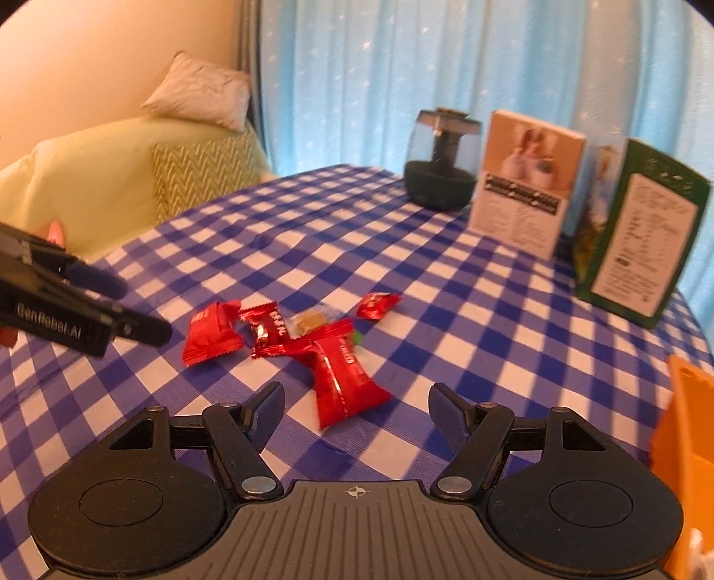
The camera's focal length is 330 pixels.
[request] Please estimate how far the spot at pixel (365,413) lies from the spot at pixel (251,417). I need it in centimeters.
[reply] Approximately 12.6cm.
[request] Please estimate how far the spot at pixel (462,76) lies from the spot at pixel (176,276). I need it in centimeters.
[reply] Approximately 73.3cm.
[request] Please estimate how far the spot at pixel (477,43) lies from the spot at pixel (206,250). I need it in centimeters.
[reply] Approximately 72.2cm.
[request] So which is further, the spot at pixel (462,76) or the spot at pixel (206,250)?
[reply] The spot at pixel (462,76).
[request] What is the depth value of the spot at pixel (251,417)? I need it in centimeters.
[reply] Approximately 9.1cm.
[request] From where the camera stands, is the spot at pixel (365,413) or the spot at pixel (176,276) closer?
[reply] The spot at pixel (365,413).
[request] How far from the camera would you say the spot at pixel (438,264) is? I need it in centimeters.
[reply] Approximately 36.1cm.
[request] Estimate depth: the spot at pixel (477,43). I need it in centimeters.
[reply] Approximately 54.1cm.
